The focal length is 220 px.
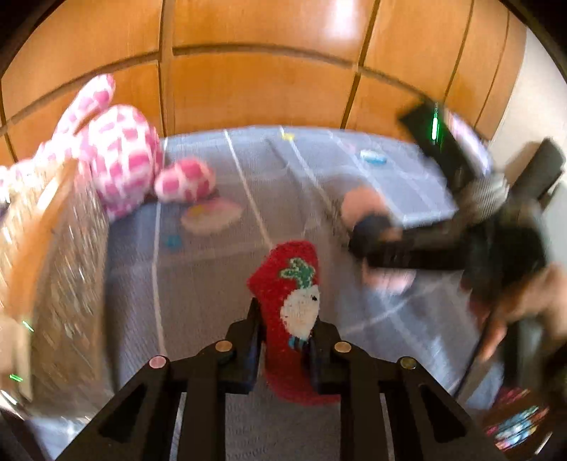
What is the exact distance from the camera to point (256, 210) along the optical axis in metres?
0.23

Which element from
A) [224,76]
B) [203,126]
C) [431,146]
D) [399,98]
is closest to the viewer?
[431,146]

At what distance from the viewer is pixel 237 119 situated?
358mm

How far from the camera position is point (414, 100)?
0.41 meters

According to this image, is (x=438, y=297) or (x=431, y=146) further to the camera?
(x=438, y=297)

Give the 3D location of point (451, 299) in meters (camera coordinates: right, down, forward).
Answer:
(0.199, 0.062, 0.193)

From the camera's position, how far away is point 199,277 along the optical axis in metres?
0.17

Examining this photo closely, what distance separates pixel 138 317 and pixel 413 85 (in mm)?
701

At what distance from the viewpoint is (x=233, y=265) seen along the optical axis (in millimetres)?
181

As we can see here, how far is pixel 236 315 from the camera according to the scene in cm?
15.4

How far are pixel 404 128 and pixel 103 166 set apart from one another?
21.0cm

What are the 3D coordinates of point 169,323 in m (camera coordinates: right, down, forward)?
(-0.083, 0.056, 0.138)

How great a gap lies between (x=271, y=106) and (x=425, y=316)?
420 millimetres

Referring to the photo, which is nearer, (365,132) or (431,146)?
(431,146)

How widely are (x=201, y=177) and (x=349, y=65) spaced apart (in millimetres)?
390

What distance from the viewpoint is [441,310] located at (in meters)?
0.18

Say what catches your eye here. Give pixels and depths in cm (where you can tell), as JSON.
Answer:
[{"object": "wooden headboard", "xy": [255, 89], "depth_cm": 31.9}, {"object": "woven basket", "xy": [517, 422]}, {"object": "red sock", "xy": [284, 270], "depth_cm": 9.8}, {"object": "embossed silver box", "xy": [64, 277]}]

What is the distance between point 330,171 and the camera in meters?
0.30
